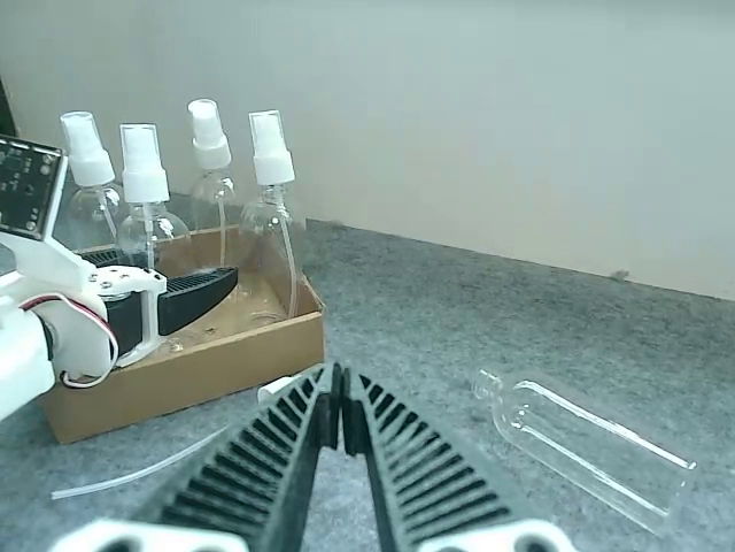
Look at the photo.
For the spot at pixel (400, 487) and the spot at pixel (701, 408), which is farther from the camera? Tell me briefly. The spot at pixel (701, 408) is deeper.
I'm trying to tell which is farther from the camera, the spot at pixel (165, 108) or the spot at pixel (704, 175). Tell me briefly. I think the spot at pixel (165, 108).
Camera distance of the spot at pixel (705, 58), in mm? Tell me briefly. Estimated at 347 millimeters.
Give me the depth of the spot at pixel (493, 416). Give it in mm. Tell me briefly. Looks like 299 millimeters.
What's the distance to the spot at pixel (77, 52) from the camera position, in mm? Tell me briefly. 558 millimeters or so.
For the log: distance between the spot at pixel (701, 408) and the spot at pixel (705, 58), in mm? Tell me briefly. ~230 millimeters
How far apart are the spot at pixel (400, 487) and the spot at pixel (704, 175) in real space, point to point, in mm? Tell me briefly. About 389 millimeters apart.
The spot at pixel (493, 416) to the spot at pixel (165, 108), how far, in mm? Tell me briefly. Estimated: 461 millimeters.
